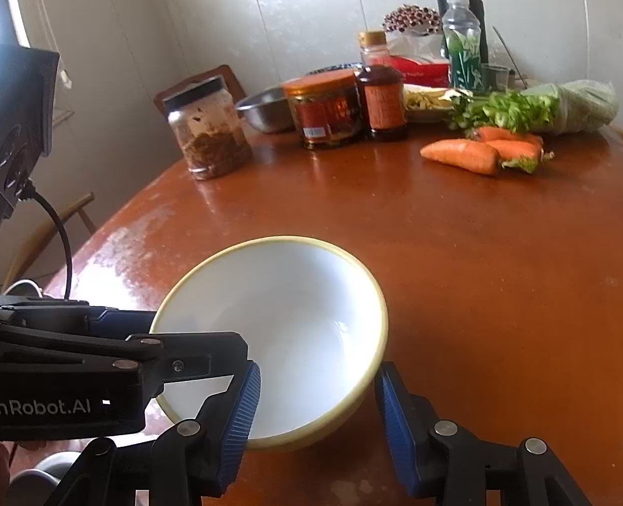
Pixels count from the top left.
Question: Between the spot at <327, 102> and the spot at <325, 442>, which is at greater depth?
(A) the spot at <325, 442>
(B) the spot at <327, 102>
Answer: B

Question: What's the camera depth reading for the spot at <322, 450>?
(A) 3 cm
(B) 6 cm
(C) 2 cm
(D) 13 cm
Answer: D

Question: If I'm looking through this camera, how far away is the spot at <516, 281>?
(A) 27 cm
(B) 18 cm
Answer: B

